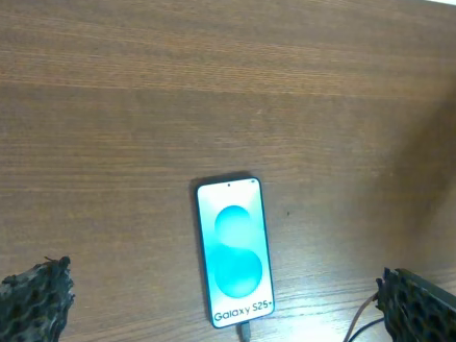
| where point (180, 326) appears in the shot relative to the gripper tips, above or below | below |
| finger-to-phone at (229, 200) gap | 0.277 m |
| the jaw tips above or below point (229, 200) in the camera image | below |
